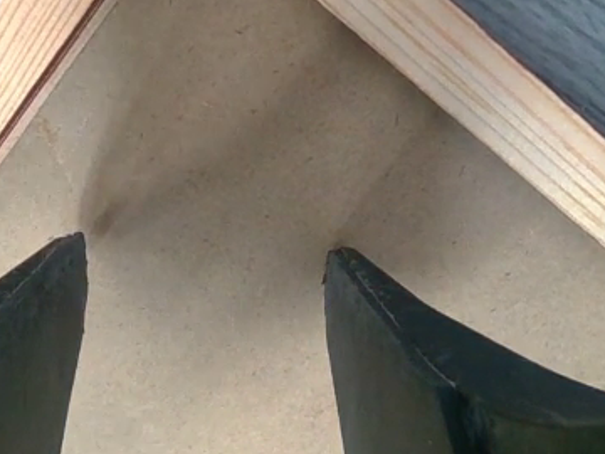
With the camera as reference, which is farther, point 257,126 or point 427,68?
point 257,126

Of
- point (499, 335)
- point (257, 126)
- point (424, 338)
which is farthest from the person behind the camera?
point (499, 335)

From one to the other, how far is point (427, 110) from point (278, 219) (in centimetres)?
3.9

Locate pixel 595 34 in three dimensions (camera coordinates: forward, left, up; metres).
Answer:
(0.142, -0.055, 0.037)

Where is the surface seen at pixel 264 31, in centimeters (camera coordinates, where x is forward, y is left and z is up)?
(14.0, 0.8, 3.8)

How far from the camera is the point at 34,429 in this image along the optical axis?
0.349 ft

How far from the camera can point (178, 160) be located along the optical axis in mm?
153

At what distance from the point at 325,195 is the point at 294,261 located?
0.018m

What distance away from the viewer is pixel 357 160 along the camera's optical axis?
0.499 feet

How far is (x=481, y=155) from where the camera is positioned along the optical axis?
0.492 feet

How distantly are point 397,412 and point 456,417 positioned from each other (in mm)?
21

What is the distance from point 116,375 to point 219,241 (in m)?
0.049

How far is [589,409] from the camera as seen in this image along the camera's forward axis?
0.072 metres

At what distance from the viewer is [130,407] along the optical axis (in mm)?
186

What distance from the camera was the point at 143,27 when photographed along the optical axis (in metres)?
0.139

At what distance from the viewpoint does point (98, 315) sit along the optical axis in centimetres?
17.4

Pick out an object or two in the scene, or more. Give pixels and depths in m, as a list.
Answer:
- board (222, 158): 0.153 m

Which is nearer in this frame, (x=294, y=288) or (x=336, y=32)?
(x=336, y=32)
